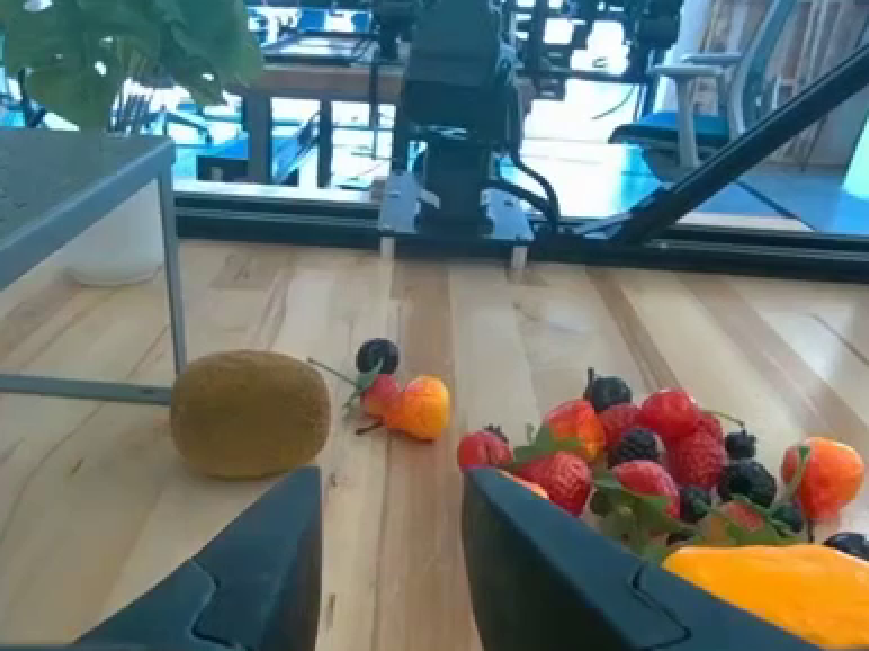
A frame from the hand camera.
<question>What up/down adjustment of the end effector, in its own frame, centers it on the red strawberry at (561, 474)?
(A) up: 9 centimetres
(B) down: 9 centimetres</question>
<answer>(B)</answer>
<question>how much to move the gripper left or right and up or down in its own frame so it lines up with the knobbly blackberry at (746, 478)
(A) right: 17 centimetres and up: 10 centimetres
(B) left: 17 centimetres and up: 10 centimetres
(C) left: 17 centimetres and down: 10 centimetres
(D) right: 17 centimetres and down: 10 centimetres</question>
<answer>(D)</answer>
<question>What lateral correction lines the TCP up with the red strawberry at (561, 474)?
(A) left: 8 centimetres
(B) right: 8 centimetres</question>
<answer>(B)</answer>
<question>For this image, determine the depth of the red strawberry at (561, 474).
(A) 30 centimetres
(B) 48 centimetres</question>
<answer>(A)</answer>
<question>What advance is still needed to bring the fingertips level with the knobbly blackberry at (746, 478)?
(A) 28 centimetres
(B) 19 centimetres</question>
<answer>(B)</answer>
